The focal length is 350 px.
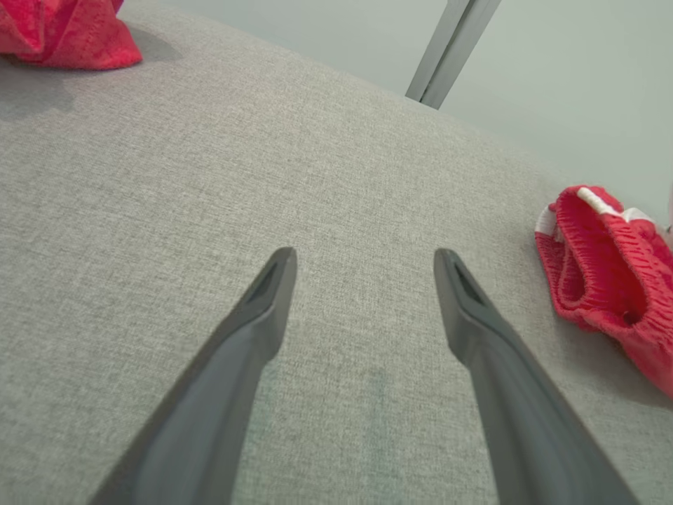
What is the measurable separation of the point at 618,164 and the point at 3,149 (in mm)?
960

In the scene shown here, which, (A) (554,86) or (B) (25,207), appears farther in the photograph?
(A) (554,86)

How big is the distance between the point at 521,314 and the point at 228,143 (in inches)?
7.89

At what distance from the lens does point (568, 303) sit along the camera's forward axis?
0.188 meters

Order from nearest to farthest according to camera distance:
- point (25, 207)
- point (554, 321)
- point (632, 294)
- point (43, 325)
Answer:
point (43, 325), point (25, 207), point (632, 294), point (554, 321)

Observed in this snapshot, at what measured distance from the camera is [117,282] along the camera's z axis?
14.0 cm

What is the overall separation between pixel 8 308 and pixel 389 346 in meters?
0.148

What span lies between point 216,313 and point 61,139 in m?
0.125

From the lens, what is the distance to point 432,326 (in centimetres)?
17.1

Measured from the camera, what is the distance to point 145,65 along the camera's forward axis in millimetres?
233

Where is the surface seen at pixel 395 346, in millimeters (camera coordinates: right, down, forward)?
(28, 44, 159)

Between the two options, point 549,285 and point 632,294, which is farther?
point 549,285

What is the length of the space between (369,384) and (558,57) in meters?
0.698

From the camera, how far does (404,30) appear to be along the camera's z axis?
567 mm

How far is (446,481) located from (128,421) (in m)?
0.119

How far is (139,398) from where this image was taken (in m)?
0.121

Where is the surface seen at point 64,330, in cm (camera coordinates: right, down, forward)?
(-9.7, 2.8, 12.5)

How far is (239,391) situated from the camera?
6.8 cm

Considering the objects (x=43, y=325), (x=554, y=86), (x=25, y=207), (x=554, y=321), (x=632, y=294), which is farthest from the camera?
(x=554, y=86)

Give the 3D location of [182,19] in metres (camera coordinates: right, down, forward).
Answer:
(-0.140, -0.212, 0.305)

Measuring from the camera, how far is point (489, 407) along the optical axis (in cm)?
6.9

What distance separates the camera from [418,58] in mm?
597

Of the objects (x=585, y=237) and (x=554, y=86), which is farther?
(x=554, y=86)
